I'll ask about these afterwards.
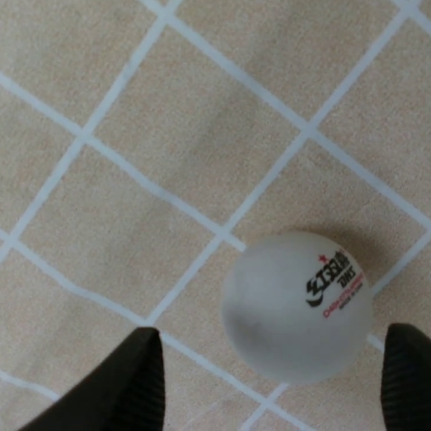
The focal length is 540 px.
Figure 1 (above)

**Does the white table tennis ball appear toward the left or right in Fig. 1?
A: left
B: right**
B

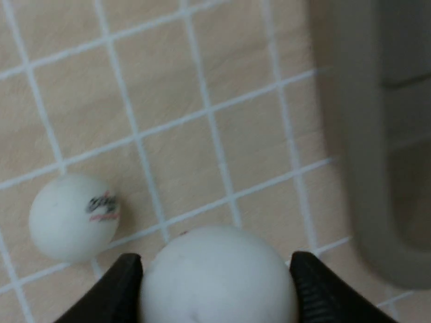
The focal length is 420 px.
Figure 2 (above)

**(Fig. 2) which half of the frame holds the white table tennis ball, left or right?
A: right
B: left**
B

